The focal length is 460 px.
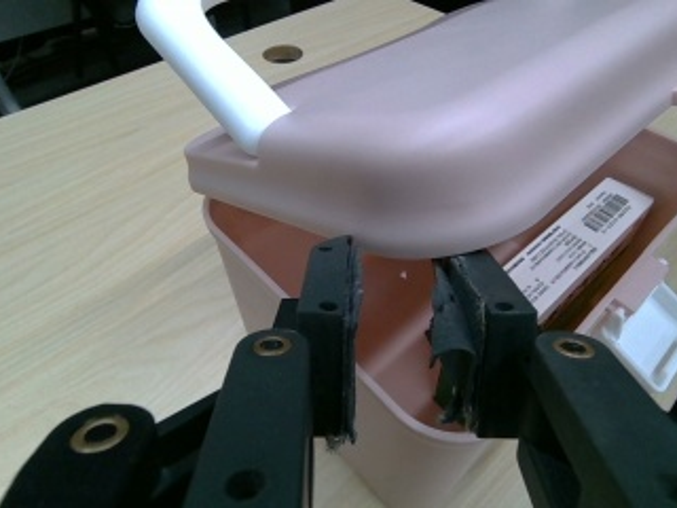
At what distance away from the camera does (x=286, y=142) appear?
4.71 inches

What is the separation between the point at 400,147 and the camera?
8.9cm

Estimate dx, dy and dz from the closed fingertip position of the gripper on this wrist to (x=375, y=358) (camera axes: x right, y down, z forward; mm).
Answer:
(9, 59, 180)

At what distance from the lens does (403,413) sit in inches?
5.58

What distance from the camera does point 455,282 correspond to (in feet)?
0.30

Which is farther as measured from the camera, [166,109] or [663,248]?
[166,109]

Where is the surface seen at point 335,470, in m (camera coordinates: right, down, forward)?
(-0.002, 0.118, 0.250)

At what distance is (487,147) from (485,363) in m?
0.04

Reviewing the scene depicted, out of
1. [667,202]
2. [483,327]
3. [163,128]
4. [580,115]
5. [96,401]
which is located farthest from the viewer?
[163,128]

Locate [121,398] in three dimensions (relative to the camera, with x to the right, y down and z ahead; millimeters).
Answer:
(-130, 87, 279)

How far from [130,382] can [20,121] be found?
0.34 meters

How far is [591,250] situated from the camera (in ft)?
0.74

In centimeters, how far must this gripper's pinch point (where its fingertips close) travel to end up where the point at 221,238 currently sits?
10.3

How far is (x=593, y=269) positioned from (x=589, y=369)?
0.20 metres

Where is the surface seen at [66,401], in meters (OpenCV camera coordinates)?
(-0.162, 0.088, 0.279)

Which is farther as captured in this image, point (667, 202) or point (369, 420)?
point (667, 202)

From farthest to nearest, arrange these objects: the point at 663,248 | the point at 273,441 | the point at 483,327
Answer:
1. the point at 663,248
2. the point at 483,327
3. the point at 273,441

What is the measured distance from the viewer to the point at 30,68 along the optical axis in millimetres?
1756

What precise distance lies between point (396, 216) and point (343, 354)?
0.03 metres

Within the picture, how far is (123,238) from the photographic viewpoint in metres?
0.37

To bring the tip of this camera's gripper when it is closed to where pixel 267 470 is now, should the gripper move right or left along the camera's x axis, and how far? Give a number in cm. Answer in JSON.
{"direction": "left", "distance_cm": 2.2}

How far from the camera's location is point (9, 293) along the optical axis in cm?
33.2

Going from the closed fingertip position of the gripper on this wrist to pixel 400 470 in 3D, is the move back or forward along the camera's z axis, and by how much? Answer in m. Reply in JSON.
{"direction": "forward", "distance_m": 0.066}

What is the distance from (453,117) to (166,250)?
31.0 cm

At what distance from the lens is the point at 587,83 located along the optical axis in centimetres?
9.8

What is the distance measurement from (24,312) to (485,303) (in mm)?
344

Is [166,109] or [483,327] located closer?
[483,327]
